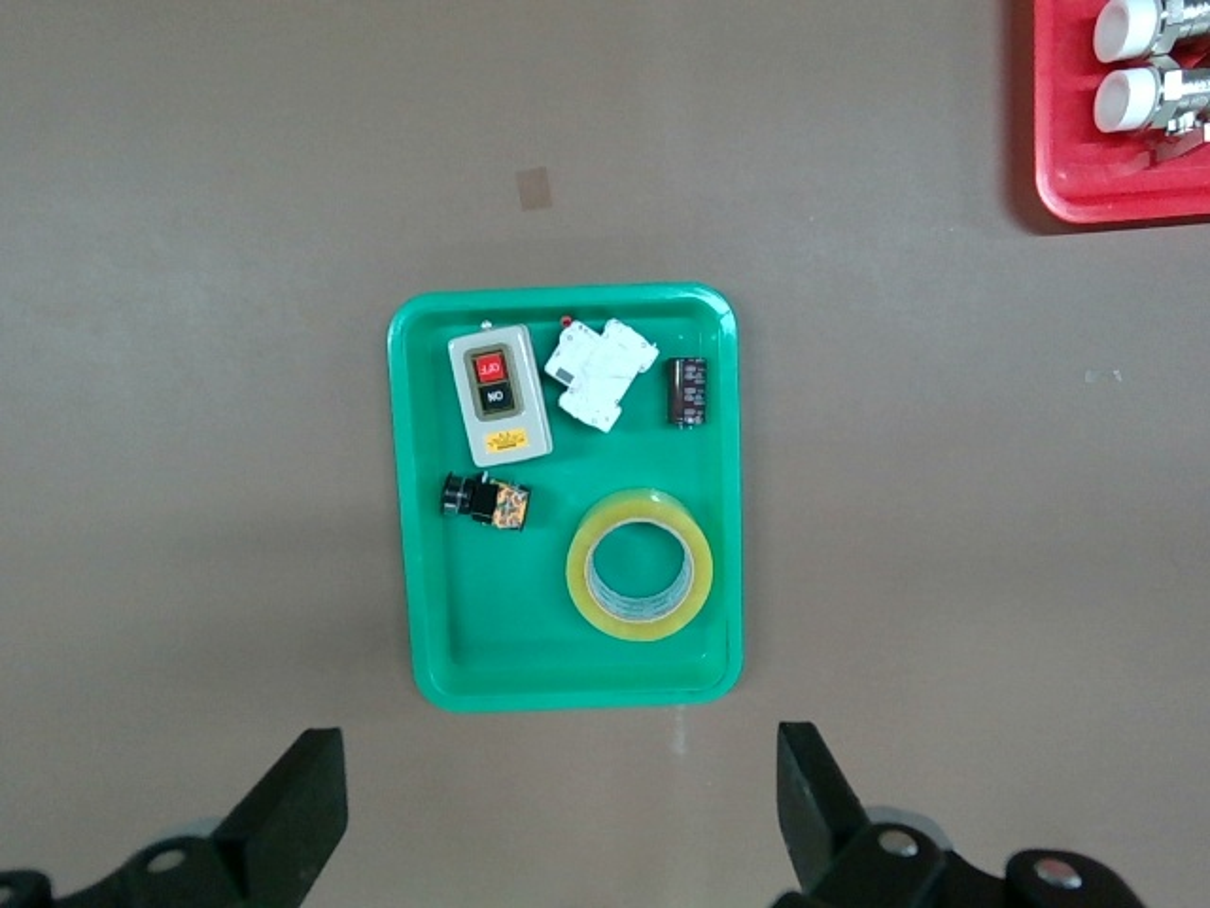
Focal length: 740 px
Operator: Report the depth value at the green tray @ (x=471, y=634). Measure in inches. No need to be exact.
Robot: ~24 in.
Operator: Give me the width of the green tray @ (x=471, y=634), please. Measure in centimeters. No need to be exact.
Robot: ~26 cm.
